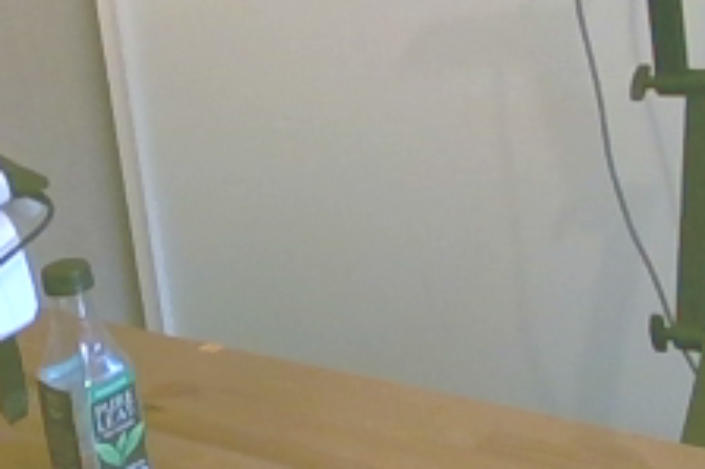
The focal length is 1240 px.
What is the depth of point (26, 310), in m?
0.79
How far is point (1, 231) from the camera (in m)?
0.78
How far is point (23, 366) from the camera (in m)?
0.86
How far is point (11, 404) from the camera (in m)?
0.86
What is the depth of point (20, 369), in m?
0.85
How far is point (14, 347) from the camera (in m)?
0.84
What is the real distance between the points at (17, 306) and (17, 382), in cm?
9.2
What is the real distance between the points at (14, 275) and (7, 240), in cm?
2.3
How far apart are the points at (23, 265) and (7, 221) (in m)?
0.03
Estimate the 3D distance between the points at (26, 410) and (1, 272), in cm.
14.2
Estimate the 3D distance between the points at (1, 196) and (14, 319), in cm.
7.9
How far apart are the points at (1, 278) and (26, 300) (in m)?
0.02
